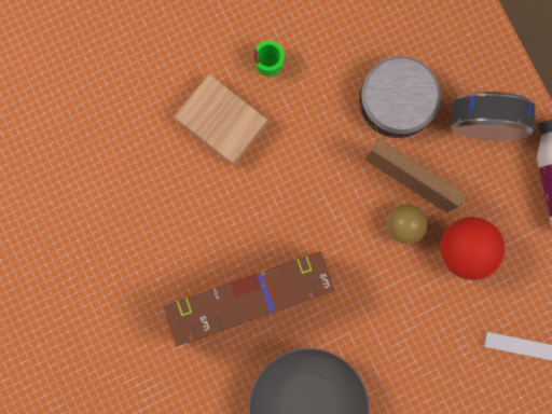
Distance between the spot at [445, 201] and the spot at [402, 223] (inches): 2.0
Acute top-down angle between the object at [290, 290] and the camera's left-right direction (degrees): 19
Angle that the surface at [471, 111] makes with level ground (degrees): 45
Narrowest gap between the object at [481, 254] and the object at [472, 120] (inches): 3.5
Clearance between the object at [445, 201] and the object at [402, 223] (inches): 0.6
